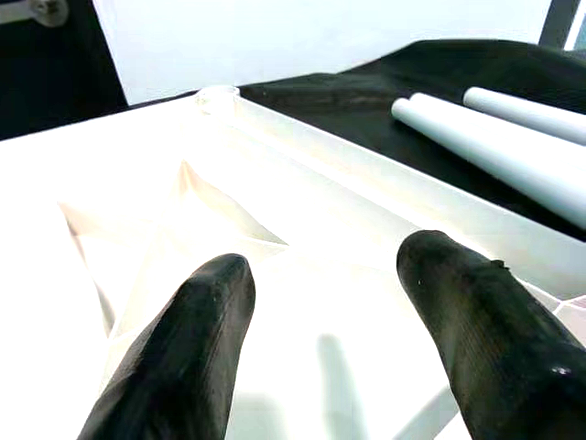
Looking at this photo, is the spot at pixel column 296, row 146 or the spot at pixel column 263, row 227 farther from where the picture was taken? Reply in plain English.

As for the spot at pixel column 296, row 146 and the spot at pixel column 263, row 227, the farther away is the spot at pixel column 296, row 146.

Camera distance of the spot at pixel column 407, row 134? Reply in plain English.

The spot at pixel column 407, row 134 lies at roughly 406 millimeters from the camera.

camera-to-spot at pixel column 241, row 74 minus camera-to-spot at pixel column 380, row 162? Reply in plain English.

Relative to the spot at pixel column 380, row 162, the spot at pixel column 241, row 74 is further back by 332 millimeters.

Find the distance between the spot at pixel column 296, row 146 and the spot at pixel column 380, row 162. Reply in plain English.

As the crow flies, the spot at pixel column 296, row 146 to the spot at pixel column 380, row 162 is 99 millimeters.

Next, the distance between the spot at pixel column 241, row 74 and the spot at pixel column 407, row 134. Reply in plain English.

The Euclidean distance from the spot at pixel column 241, row 74 to the spot at pixel column 407, row 134 measures 336 millimeters.

